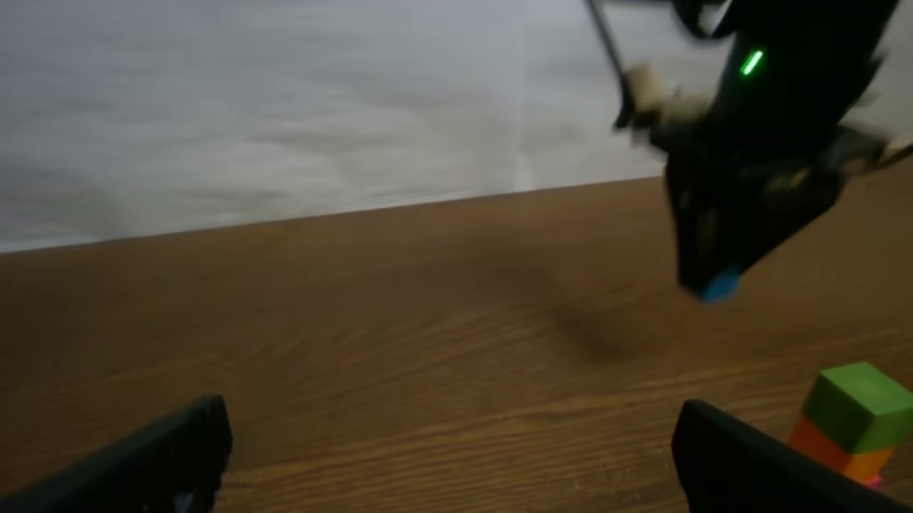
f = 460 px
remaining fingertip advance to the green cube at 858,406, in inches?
3.7 inches

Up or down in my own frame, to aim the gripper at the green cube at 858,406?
down

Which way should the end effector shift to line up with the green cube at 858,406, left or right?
right

